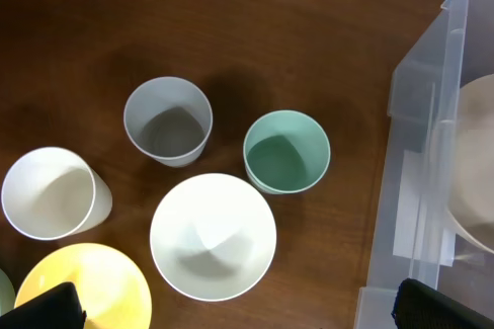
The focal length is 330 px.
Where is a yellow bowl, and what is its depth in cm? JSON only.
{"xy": [89, 264], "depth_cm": 33.5}
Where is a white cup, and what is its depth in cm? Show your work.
Location: (57, 197)
Endpoints: (18, 230), (86, 165)
Span in the image = √((86 − 18)² + (230 − 165)²) = 94 px
Actual span ≈ 9.2 cm
Distance from the camera = focal length × actual span ÷ span in the image = 330 × 9.2 ÷ 94 = 32.3 cm
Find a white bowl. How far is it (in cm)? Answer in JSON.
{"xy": [213, 226], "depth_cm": 35.8}
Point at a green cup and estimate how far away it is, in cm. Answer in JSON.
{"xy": [286, 147], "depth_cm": 36.9}
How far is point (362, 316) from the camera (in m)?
0.356
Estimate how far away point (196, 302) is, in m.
0.346
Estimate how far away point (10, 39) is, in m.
0.381
